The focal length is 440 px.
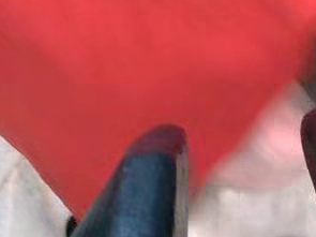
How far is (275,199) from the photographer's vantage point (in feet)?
2.03

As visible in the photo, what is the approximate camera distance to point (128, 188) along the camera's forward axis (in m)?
0.07

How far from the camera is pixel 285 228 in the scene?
2.015ft

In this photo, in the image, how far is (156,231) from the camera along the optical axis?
0.195ft

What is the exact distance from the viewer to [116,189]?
6.6 cm

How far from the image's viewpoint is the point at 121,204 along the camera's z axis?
0.206 feet

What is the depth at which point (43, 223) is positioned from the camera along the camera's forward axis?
738mm

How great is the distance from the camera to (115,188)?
0.217 ft

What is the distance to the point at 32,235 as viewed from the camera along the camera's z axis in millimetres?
745
